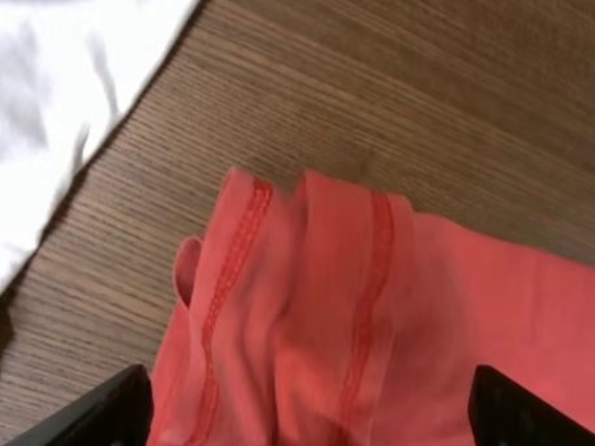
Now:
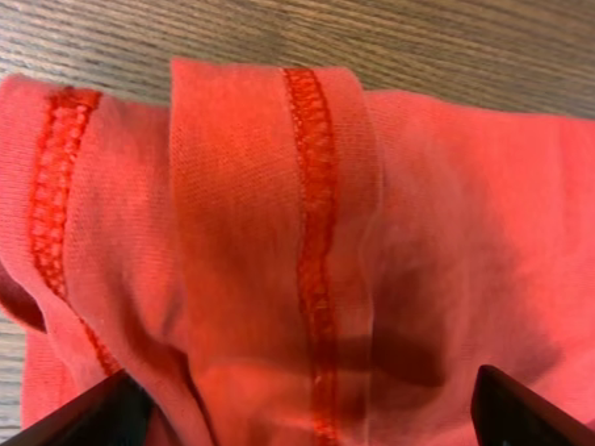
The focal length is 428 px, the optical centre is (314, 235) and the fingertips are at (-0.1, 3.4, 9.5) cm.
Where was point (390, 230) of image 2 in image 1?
[412, 297]
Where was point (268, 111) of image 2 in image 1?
[360, 214]
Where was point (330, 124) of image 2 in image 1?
[393, 229]
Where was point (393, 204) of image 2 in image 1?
[416, 283]
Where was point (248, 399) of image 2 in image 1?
[302, 383]
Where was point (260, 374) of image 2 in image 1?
[315, 367]
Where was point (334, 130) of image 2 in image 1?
[394, 233]
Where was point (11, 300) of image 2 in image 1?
[181, 286]
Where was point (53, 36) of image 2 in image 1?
[240, 141]
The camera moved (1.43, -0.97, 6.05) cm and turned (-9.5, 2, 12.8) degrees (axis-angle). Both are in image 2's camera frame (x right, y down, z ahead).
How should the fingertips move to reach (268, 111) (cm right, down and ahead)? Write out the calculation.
In image 1: (360, 214)
Lens distortion: small
Corrected for the turn = (360, 214) rotated by (9.5, -2, -12.8) degrees = (332, 134)
Disparity in x = 332 - 268 = 64 px
Pixels from centre = 332 - 314 = 18 px
Depth = (focal length * move right - pixels from centre * move ahead) / disparity = (428 * 1.43 - 18 * 6.05) / 64 = (612.04 - 108.9) / 64 = 503.14 / 64 = 7.9 cm
Right of the camera = (x - centre x) * depth / focal length = (268 - 314) * 7.9 / 428 = -0.8 cm
Down from the camera = (y - centre y) * depth / focal length = (111 - 235) * 7.9 / 428 = -2.3 cm
From the fingertips = (right, down, depth) - fingertips = (-0.8, -2.3, 7.9) - (-0.1, 3.4, 9.5) = (-0.7, -5.7, -1.6) cm
Between the fingers? no
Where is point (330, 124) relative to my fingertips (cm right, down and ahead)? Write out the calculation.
In image 1: (393, 229)
Lens distortion: small
Corrected for the turn = (393, 229) rotated by (9.5, -2, -12.8) degrees = (368, 142)
Disparity in x = 368 - 330 = 38 px
Pixels from centre = 368 - 314 = 54 px
Depth = (focal length * move right - pixels from centre * move ahead) / disparity = (428 * 1.43 - 54 * 6.05) / 38 = (612.04 - 326.7) / 38 = 285.34 / 38 = 7.5 cm
Right of the camera = (x - centre x) * depth / focal length = (330 - 314) * 7.5 / 428 = 0.3 cm
Down from the camera = (y - centre y) * depth / focal length = (124 - 235) * 7.5 / 428 = -1.9 cm
From the fingertips = (right, down, depth) - fingertips = (0.3, -1.9, 7.5) - (-0.1, 3.4, 9.5) = (0.4, -5.3, -2.0) cm
Between the fingers? no
